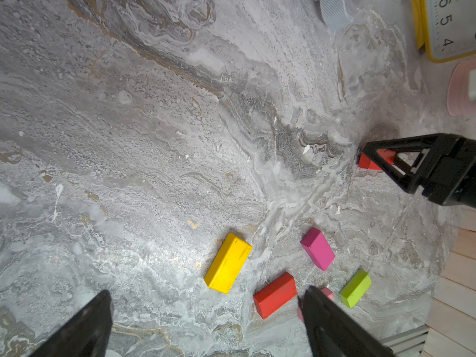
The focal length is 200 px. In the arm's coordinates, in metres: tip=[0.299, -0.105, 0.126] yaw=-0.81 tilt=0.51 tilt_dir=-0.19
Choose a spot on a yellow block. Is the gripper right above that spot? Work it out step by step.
Yellow block: at (230, 259)
Going straight down, the gripper lands at: (161, 218)
Gap right in the picture ≈ 0.070 m
Gap up in the picture ≈ -0.051 m
Picture right, in the arm's axes = (cos(yaw), sin(yaw)) = (cos(-0.81), sin(-0.81)) = (0.689, -0.724)
Picture up, in the arm's axes = (-sin(yaw), cos(yaw)) = (0.724, 0.689)
Move = gap right × picture right + gap up × picture up = 0.070 × (0.689, -0.724) + (-0.051) × (0.724, 0.689) = (0.011, -0.086) m
New position = tip + move = (0.299, -0.105) + (0.011, -0.086) = (0.310, -0.191) m
Length of the move = √(0.011² + (-0.086)²) = 0.087 m
Lined up (within 0.02 m)? 0.087 ≥ 0.02, so no
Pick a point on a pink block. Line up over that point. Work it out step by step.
Pink block: at (315, 244)
Going straight down, the gripper lands at: (161, 218)
Gap right in the picture ≈ 0.202 m
Gap up in the picture ≈ -0.061 m
Picture right, in the arm's axes = (cos(yaw), sin(yaw)) = (cos(-0.81), sin(-0.81)) = (0.689, -0.724)
Picture up, in the arm's axes = (-sin(yaw), cos(yaw)) = (0.724, 0.689)
Move = gap right × picture right + gap up × picture up = 0.202 × (0.689, -0.724) + (-0.061) × (0.724, 0.689) = (0.095, -0.188) m
New position = tip + move = (0.299, -0.105) + (0.095, -0.188) = (0.394, -0.293) m
Length of the move = √(0.095² + (-0.188)²) = 0.211 m
Lined up before moving (within 0.02 m)? 0.211 ≥ 0.02, so no
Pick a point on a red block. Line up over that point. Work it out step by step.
Red block: at (279, 291)
Going straight down, the gripper lands at: (161, 218)
Gap right in the picture ≈ 0.146 m
Gap up in the picture ≈ -0.115 m
Picture right, in the arm's axes = (cos(yaw), sin(yaw)) = (cos(-0.81), sin(-0.81)) = (0.689, -0.724)
Picture up, in the arm's axes = (-sin(yaw), cos(yaw)) = (0.724, 0.689)
Move = gap right × picture right + gap up × picture up = 0.146 × (0.689, -0.724) + (-0.115) × (0.724, 0.689) = (0.017, -0.185) m
New position = tip + move = (0.299, -0.105) + (0.017, -0.185) = (0.316, -0.290) m
Length of the move = √(0.017² + (-0.185)²) = 0.186 m
Lined up before moving (within 0.02 m)? 0.186 ≥ 0.02, so no
